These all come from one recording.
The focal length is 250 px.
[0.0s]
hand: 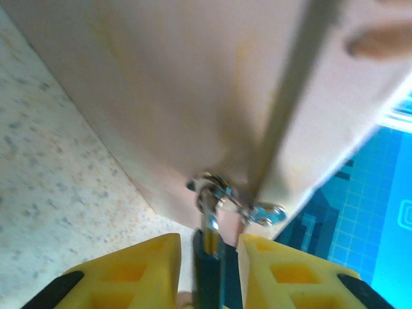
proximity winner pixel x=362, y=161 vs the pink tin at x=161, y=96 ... The pink tin at x=161, y=96.
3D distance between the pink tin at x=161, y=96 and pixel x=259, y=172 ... 4 centimeters.
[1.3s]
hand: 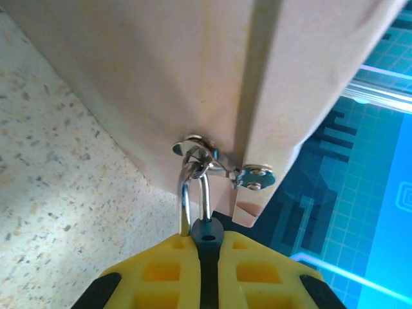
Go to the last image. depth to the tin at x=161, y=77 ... 7 centimeters.
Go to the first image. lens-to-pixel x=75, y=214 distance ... 11 centimeters.
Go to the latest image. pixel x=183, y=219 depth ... 8 centimeters.
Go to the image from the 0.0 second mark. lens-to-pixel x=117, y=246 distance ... 16 centimeters.
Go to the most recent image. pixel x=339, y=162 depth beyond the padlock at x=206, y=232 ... 62 centimeters.
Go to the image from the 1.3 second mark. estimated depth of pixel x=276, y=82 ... 5 centimeters.
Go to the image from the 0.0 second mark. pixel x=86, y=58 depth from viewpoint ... 7 centimeters.
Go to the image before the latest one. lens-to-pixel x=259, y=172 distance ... 8 centimeters.
